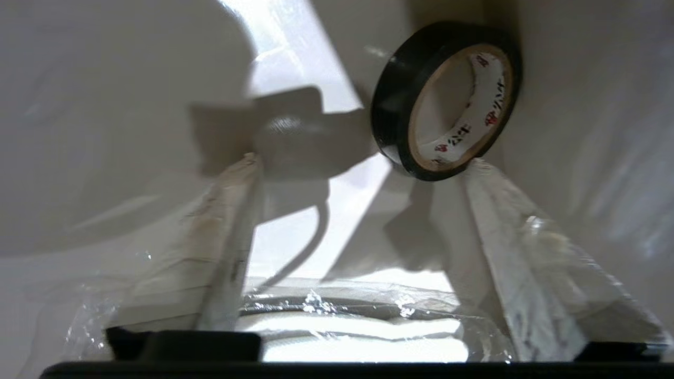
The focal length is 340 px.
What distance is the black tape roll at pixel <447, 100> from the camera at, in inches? 6.2 inches
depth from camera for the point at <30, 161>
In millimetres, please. 99 millimetres
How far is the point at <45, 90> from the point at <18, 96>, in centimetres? 0.6 centimetres
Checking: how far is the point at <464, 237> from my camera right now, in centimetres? 22.1 centimetres
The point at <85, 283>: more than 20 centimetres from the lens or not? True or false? false
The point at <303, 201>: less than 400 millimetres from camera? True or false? true
